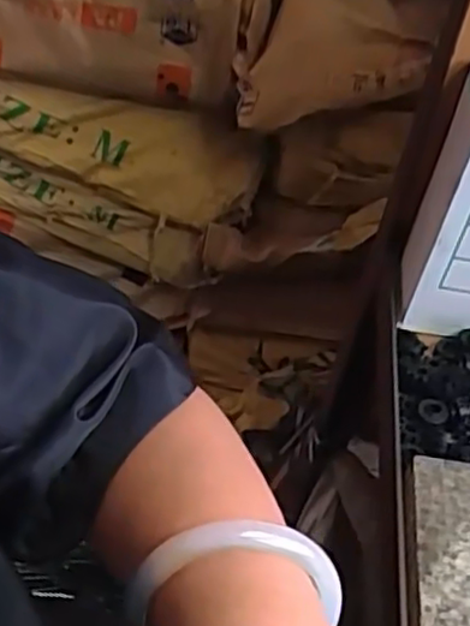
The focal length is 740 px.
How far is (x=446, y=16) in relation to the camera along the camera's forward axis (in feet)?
2.976

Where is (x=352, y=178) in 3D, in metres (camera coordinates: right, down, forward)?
(0.152, -0.178, 1.089)

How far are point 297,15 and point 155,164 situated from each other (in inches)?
10.70

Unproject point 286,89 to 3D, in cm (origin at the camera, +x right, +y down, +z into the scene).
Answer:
(5.4, -26.2, 94.9)

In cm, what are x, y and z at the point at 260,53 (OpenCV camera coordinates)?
(2.2, -30.3, 94.3)

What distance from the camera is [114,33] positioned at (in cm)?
96.9

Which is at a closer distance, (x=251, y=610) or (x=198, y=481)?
(x=251, y=610)

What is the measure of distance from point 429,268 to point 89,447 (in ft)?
1.097

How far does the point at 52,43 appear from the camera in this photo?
0.976 meters

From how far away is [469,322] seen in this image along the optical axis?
1.862 feet

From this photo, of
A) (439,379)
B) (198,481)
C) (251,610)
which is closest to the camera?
(251,610)

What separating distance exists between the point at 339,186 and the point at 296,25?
0.796 feet

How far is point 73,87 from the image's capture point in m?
1.040

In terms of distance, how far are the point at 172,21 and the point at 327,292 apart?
478mm

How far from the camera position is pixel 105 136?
3.552 ft

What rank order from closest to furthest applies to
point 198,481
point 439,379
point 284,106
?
1. point 198,481
2. point 439,379
3. point 284,106

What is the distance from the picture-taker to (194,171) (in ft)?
3.577

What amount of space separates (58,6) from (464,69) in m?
0.588

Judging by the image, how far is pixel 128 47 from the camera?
0.984 meters

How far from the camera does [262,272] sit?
119.9 centimetres

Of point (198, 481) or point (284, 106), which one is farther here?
point (284, 106)

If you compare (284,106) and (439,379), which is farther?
(284,106)

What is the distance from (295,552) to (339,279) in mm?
971
